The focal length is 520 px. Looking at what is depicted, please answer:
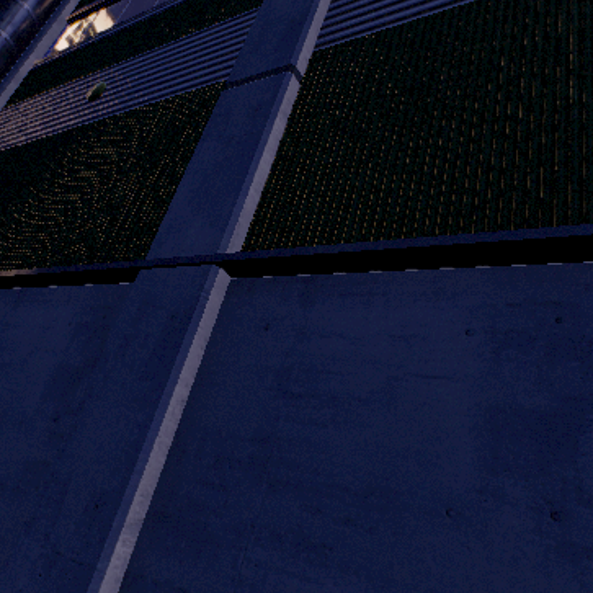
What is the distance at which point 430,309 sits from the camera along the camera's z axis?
345 centimetres

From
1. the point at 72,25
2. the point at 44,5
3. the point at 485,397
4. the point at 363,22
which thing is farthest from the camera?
the point at 72,25

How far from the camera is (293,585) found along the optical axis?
300 centimetres

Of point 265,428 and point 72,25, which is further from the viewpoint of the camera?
point 72,25

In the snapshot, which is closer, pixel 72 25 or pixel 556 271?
pixel 556 271

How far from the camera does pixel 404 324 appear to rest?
3489 mm

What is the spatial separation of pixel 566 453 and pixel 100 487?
2993 millimetres

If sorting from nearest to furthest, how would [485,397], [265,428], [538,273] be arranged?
[485,397]
[538,273]
[265,428]

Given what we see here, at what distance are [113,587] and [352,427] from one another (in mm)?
1890

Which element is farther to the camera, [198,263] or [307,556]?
[198,263]

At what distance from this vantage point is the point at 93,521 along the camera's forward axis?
11.9 ft

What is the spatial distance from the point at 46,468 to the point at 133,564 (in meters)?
1.39

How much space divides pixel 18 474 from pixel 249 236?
9.48 feet

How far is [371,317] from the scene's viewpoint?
3636 millimetres

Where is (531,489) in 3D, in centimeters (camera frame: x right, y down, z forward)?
(116, 95, 268)

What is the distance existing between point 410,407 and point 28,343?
168 inches

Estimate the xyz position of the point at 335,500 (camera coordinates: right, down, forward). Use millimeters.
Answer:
(224, 1180, 3123)

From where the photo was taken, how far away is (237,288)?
443 centimetres

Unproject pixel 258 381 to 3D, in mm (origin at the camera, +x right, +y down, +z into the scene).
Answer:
(-277, 605, 3827)

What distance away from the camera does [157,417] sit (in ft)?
12.7

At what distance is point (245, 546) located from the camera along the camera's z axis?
3247mm

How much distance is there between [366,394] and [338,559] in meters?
0.94

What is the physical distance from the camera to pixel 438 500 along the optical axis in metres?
2.86
